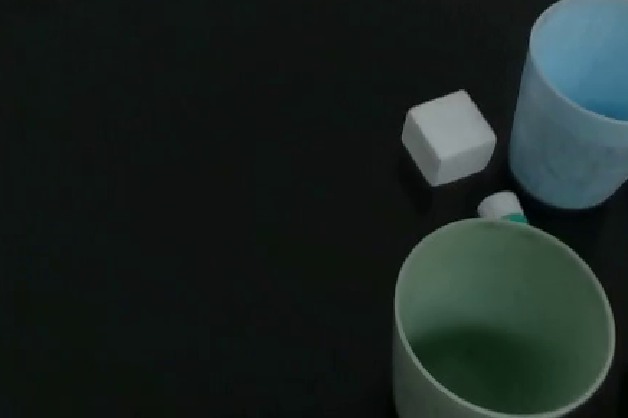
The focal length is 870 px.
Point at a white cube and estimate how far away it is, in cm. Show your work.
Location: (450, 140)
Edges: (430, 101), (467, 175)
Size in the image = sqrt((467 - 430)^2 + (175 - 101)^2) = 83 px
True size: about 4.3 cm
Distance from the camera = focal length * true size / size in the image = 870 * 4.3 / 83 = 45.1 cm
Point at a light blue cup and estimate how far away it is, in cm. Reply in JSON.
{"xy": [612, 75], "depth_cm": 43.1}
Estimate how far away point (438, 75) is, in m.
0.503
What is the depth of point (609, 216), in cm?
45.6
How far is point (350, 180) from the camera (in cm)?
45.2
